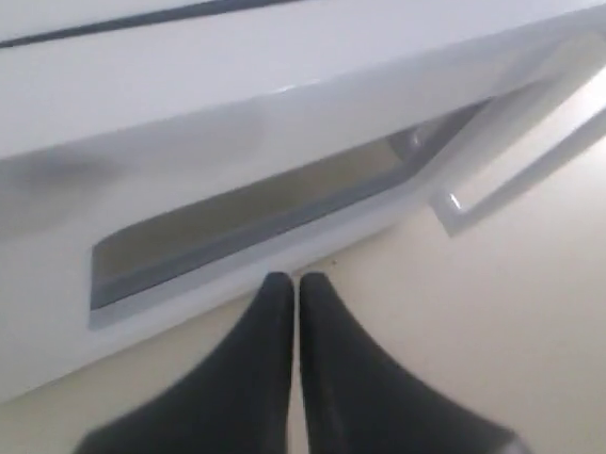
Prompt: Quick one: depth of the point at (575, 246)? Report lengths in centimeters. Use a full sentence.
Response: Along the camera's viewing axis, the point at (575, 246) is 50.3 cm out.

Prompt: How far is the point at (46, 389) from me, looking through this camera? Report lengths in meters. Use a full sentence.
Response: The camera sees the point at (46, 389) at a depth of 0.319 m.

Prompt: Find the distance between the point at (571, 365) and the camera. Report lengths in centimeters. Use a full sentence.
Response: The point at (571, 365) lies at roughly 44.2 cm from the camera.

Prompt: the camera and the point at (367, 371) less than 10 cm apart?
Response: yes

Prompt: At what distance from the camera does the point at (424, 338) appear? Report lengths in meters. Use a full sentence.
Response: Relative to the camera, the point at (424, 338) sits at a depth of 0.412 m.

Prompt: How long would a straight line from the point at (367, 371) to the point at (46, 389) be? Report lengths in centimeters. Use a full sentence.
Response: Measured point to point, the point at (367, 371) and the point at (46, 389) are 30.2 cm apart.

